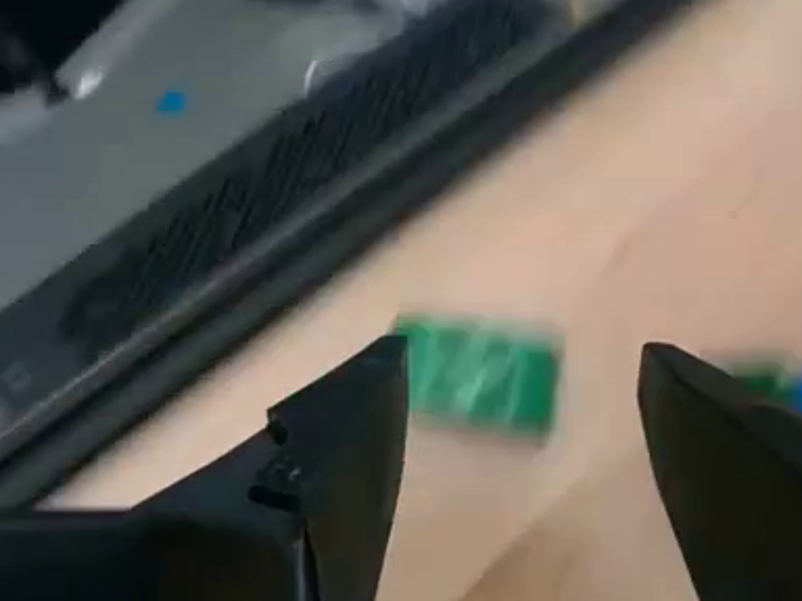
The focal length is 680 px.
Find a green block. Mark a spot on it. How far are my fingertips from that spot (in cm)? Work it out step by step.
Where the fingertips would meet: at (533, 377), depth ~ 11.0 cm
Green block: at (481, 364), depth ~ 22.5 cm
Ahead = object depth - fingertip depth = 22.5 - 11.0 = 11.5 cm
Right of the fingertips ~ -0.7 cm
Down from the fingertips ~ 1.6 cm
Distance = sqrt(ahead**2 + right**2 + down**2) = sqrt(11.5**2 + (-0.7)**2 + 1.6**2) = 11.6 cm
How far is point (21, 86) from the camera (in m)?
1.22
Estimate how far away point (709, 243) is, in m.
0.27
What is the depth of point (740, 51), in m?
0.30
